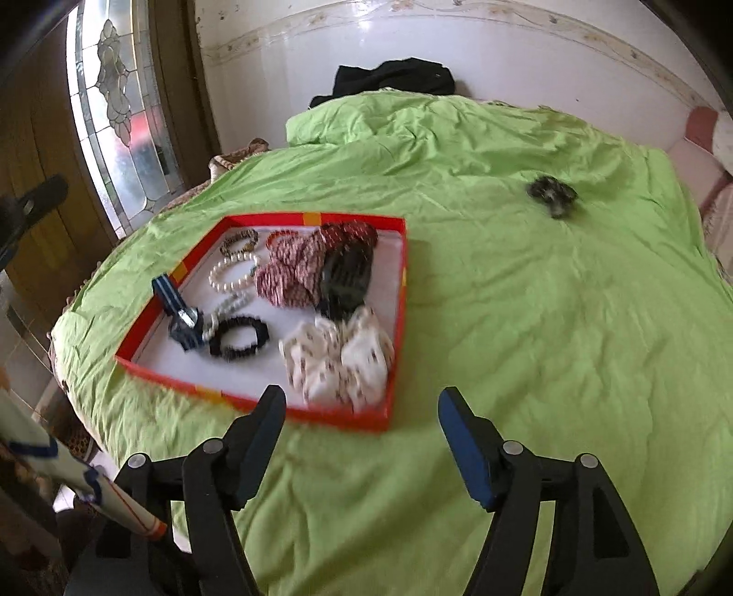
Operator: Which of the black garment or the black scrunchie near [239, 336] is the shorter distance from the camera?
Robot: the black scrunchie
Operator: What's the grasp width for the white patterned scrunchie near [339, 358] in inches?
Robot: approximately 3.1 in
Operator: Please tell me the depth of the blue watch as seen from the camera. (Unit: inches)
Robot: approximately 9.7 in
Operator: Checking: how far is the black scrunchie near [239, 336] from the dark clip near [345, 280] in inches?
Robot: approximately 4.3 in
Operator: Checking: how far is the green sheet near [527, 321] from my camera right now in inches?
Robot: approximately 9.6 in
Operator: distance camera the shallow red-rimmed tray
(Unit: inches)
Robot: approximately 9.0 in
